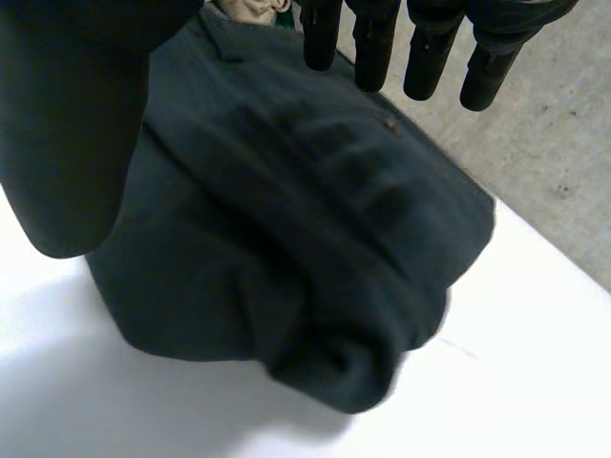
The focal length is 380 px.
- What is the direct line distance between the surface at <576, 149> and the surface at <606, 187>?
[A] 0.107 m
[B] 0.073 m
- B
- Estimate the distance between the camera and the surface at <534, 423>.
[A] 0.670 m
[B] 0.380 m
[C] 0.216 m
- C
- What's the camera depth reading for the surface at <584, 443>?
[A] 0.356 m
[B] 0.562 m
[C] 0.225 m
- C
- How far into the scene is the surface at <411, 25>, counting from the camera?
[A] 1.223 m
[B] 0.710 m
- B
